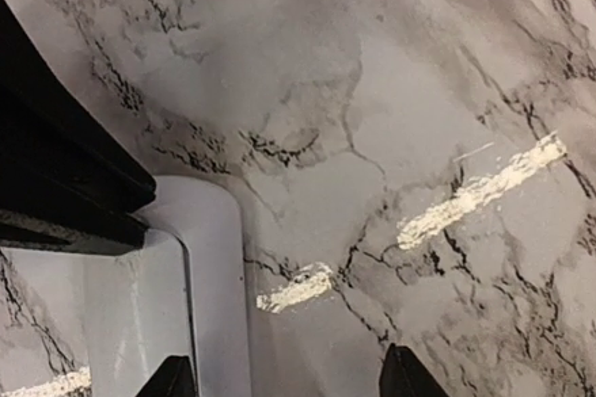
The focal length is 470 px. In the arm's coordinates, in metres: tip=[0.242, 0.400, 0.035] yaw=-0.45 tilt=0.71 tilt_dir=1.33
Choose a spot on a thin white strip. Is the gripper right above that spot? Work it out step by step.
Thin white strip: pixel (482, 190)
Where the gripper would land: (302, 349)
Offset right in the image: about 0.050 m
Offset up in the image: about 0.042 m
Image right, in the arm's axes = (cos(yaw), sin(yaw)) = (cos(-0.45), sin(-0.45)) = (0.900, -0.435)
Image up, in the arm's axes = (-sin(yaw), cos(yaw)) = (0.435, 0.900)
Move = offset right * image right + offset up * image up = 0.050 * (0.900, -0.435) + 0.042 * (0.435, 0.900) = (0.063, 0.016) m
Target = tip + move = (0.242, 0.400) + (0.063, 0.016) = (0.305, 0.416) m
Distance to move = sqrt(0.063^2 + 0.016^2) = 0.065 m
Lined up (within 0.02 m)? 0.065 >= 0.02, so no
